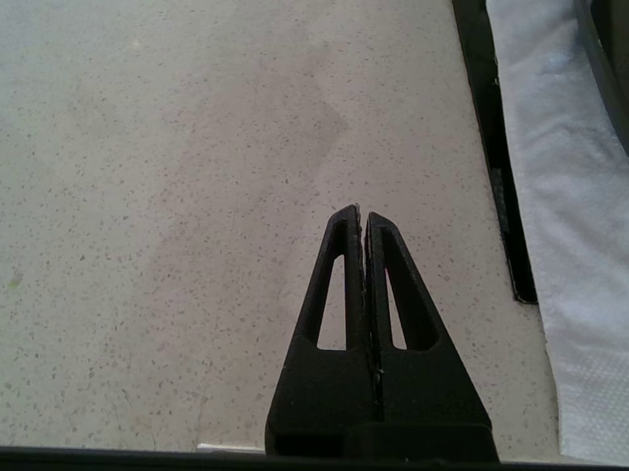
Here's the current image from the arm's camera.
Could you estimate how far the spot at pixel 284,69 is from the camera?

47.5 centimeters.

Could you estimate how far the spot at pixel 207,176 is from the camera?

39.6 centimeters.

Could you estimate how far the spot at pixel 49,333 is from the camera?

32.0 centimeters.

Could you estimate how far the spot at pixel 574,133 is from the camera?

38.1 centimeters.

